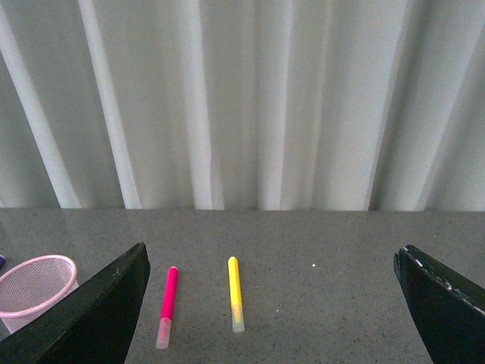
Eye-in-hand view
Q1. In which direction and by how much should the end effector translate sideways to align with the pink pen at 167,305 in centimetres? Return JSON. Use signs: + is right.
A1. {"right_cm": -11.3}

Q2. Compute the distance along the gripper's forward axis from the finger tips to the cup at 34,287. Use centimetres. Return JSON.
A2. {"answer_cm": 19.2}

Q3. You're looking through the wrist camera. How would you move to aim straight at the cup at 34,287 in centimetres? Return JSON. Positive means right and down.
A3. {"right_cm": -27.8, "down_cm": 23.8}

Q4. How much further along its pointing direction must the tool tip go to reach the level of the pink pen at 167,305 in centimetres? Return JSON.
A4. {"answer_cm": 20.2}

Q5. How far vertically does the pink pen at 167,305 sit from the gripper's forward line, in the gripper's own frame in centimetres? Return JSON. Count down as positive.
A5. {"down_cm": 28.4}

